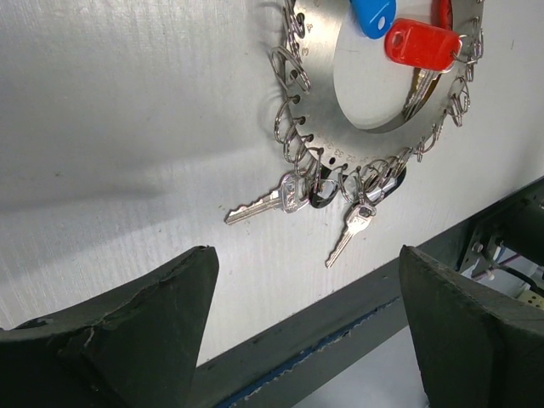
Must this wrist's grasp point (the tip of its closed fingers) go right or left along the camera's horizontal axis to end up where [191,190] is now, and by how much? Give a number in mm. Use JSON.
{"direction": "left", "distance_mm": 50}

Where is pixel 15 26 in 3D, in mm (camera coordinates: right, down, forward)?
(-75, -52, 117)

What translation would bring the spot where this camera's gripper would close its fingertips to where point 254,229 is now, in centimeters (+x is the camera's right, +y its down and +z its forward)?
(-2.3, -0.5, 5.9)

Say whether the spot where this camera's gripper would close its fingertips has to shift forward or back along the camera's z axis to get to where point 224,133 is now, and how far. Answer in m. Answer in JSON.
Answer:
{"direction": "forward", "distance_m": 0.022}

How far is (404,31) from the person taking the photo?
18.9 cm

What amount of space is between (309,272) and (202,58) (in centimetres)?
15.9

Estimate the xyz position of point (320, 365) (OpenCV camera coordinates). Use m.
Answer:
(0.045, 0.146, 0.330)

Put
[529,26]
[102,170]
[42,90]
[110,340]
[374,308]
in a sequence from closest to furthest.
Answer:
[110,340]
[42,90]
[102,170]
[529,26]
[374,308]

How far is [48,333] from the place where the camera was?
0.207 feet

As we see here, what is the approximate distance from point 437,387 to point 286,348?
199 millimetres

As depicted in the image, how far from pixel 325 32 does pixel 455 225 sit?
0.910 feet

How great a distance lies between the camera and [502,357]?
6.4 cm

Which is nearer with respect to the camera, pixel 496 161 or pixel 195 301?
pixel 195 301

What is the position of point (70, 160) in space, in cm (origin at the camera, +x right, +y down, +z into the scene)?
(-7.3, -1.6, 14.1)

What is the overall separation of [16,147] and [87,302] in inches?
2.71

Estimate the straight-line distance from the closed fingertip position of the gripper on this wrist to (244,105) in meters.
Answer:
0.072

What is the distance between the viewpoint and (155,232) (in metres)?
0.174

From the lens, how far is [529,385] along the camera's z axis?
0.056 meters

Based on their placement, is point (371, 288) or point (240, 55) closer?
point (240, 55)

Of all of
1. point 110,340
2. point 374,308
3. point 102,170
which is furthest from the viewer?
point 374,308

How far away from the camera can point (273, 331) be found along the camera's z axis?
0.869ft

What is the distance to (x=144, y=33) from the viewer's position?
135 millimetres

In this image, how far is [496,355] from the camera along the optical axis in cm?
6.7

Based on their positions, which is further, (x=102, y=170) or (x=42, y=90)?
(x=102, y=170)

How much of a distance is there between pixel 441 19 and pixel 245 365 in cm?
25.6

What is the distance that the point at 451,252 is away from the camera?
39.4 cm

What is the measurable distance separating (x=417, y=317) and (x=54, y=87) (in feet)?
0.468
